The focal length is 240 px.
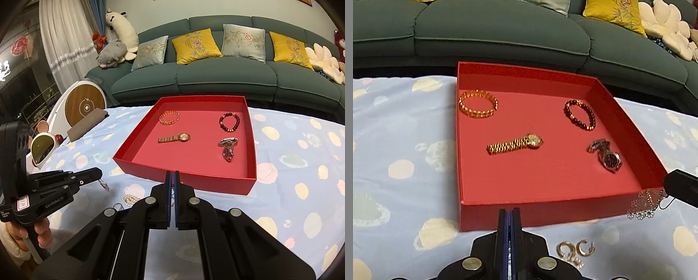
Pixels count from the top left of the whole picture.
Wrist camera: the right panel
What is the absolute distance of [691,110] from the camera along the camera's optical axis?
108.0 centimetres

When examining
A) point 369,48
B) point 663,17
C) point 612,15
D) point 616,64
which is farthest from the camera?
point 663,17

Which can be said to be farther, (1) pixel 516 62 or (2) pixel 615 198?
(1) pixel 516 62

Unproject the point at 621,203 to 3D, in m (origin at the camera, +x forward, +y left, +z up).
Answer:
(0.224, -0.099, -0.064)

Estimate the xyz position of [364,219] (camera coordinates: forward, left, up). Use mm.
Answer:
(174, 148, -71)

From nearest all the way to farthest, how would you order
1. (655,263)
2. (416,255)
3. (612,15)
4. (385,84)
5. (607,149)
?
(416,255) → (655,263) → (607,149) → (385,84) → (612,15)

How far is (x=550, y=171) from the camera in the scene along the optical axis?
0.907ft

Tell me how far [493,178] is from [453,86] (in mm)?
187

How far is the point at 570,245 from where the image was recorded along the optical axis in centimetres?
21.0

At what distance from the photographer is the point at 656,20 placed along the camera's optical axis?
1.31 m

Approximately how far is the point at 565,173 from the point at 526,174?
4.9 centimetres

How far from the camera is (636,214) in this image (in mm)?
257

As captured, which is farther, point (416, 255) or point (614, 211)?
point (614, 211)

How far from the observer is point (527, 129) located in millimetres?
325

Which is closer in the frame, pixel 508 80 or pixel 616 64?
pixel 508 80

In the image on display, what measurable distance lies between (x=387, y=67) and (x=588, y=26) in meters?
0.92

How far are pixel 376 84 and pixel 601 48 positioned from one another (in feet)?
2.93

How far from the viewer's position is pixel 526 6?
1.00 meters

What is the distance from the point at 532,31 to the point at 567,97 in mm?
558

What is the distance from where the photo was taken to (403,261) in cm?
15.9

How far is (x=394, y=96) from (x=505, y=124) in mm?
172

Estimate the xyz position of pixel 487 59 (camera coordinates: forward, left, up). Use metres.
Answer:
(0.874, 0.141, 0.311)

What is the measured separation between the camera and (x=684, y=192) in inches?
5.64
